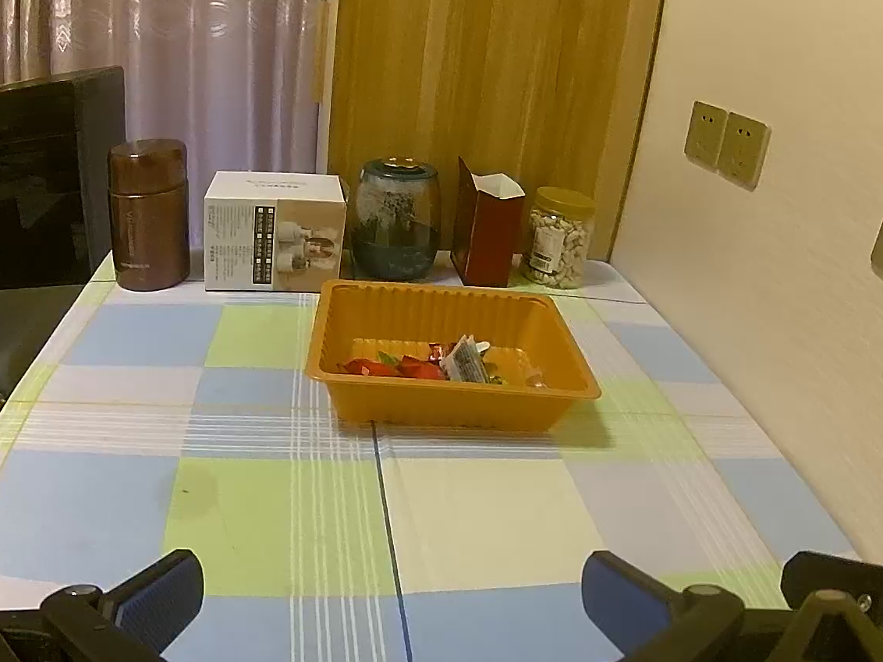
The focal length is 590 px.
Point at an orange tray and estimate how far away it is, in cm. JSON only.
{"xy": [359, 320], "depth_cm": 67.1}
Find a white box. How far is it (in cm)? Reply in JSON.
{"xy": [272, 228], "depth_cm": 70.5}
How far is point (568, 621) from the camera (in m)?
0.388
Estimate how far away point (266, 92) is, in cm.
141.4
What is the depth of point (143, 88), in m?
1.351
